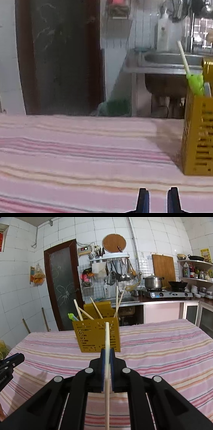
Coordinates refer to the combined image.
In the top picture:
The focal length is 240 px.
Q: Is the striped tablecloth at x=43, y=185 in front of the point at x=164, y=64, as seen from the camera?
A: Yes.
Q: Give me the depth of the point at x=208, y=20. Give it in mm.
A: 1370 millimetres.
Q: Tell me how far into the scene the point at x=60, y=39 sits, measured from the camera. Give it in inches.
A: 64.0 inches.
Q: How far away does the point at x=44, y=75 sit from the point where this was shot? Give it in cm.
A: 173.9 centimetres.
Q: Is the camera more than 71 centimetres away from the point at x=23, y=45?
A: Yes.
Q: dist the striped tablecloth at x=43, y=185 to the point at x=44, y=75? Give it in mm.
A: 1499 millimetres.
